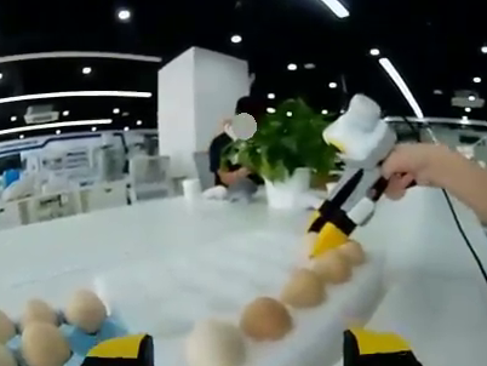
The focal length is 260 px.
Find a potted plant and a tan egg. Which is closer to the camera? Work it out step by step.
Potted plant: at (288, 153), depth ≈ 68.1 cm
Tan egg: at (46, 353), depth ≈ 11.8 cm
Comparison: 11.8 < 68.1
Closer to the camera: tan egg
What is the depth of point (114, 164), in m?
3.171
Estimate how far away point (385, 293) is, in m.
0.265
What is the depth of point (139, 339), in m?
0.096
